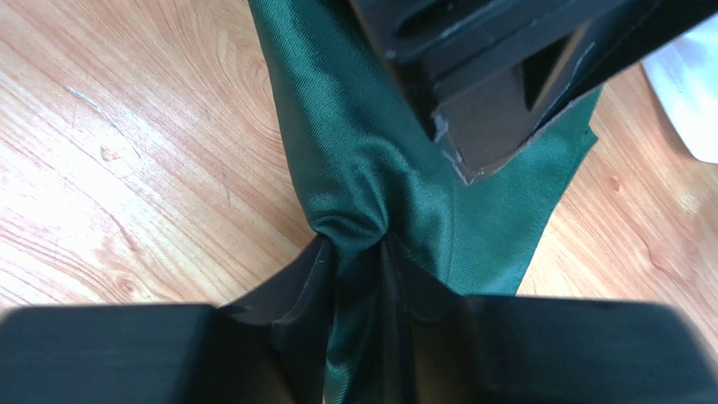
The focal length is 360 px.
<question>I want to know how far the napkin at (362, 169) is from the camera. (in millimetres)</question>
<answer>132 millimetres.</answer>
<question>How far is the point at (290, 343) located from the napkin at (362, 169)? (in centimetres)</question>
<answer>~8 centimetres</answer>
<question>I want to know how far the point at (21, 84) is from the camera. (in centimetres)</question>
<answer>12 centimetres.</answer>
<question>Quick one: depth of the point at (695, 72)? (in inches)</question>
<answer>Estimated at 8 inches.</answer>
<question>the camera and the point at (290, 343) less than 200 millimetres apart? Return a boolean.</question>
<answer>true</answer>
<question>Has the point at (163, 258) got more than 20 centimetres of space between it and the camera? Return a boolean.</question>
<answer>false</answer>
